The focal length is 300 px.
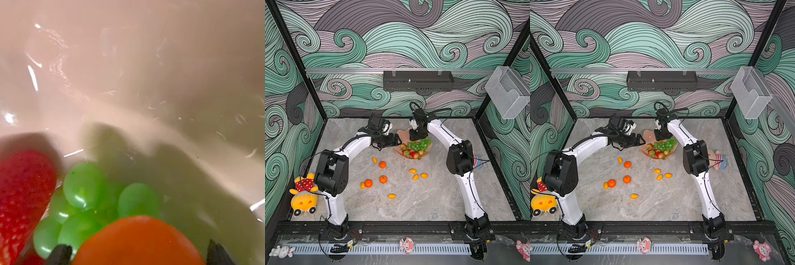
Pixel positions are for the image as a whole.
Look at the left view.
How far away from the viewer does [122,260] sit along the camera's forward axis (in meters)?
0.08

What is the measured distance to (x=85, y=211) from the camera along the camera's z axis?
0.13 m

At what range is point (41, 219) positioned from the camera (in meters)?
0.14

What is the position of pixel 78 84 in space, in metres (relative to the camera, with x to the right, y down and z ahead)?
(-0.023, -0.020, 0.131)

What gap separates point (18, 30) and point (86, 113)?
0.146 feet

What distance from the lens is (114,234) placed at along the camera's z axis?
8.1cm

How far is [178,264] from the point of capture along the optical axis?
79 millimetres

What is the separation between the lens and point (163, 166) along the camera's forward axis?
144 millimetres

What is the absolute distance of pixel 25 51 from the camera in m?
0.12

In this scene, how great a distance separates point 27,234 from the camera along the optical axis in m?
0.14

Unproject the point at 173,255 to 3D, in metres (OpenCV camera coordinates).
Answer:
(0.010, 0.028, 0.080)

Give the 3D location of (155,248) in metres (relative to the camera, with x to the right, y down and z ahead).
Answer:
(0.006, 0.026, 0.080)

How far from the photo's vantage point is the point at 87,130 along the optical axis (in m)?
0.14
